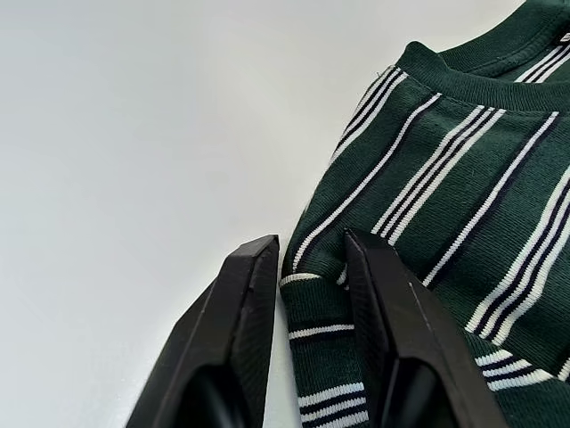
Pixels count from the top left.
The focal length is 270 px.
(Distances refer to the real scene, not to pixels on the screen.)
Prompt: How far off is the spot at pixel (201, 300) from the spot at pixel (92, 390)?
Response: 61 millimeters

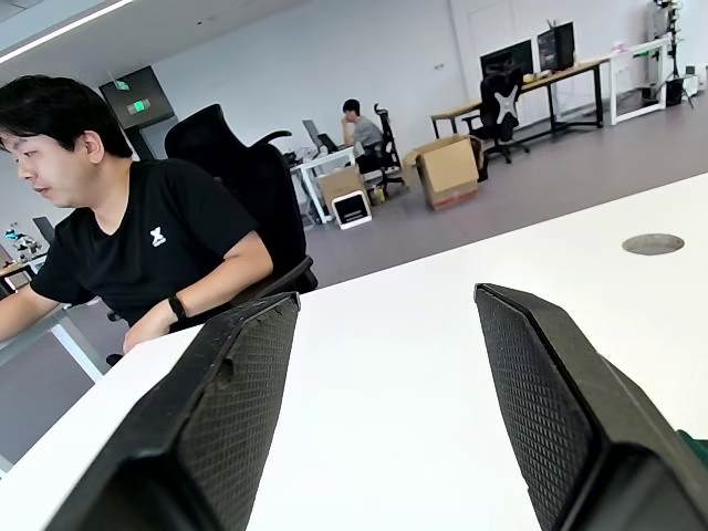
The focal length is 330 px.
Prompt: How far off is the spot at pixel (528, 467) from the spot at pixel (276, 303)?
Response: 68 millimeters

